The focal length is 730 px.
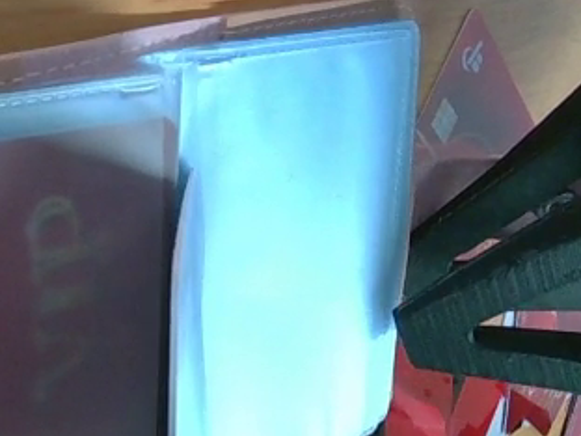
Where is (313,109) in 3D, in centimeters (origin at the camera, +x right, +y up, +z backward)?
(0.4, 2.1, -14.3)

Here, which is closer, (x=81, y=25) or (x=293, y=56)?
(x=81, y=25)

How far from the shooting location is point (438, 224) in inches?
7.21

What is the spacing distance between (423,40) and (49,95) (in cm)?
10.2

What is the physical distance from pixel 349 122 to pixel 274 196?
0.081 feet

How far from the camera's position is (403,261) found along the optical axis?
18.2cm

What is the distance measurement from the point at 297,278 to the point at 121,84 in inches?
2.31

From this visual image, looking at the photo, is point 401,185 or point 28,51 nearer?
point 28,51

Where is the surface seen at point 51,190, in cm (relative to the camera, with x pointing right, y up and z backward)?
(-3.4, 0.4, -10.2)

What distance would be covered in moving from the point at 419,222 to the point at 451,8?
0.175 feet

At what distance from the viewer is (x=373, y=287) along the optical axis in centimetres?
17.2

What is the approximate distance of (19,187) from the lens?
0.319 ft

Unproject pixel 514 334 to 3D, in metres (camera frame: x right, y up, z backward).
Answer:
(0.048, -0.025, -0.167)

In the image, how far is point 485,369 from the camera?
0.166 metres

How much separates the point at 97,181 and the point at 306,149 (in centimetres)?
4.8

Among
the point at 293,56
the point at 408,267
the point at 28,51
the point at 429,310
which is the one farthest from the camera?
the point at 408,267

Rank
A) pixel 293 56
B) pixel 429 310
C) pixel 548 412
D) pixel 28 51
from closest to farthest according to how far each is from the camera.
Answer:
1. pixel 28 51
2. pixel 293 56
3. pixel 429 310
4. pixel 548 412

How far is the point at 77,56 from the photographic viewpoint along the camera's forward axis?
102 millimetres

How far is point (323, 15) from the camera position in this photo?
0.472ft

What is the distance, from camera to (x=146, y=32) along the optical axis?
0.111m

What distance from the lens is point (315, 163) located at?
0.481 ft

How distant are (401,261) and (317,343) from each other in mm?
33

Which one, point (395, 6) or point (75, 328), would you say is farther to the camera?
point (395, 6)
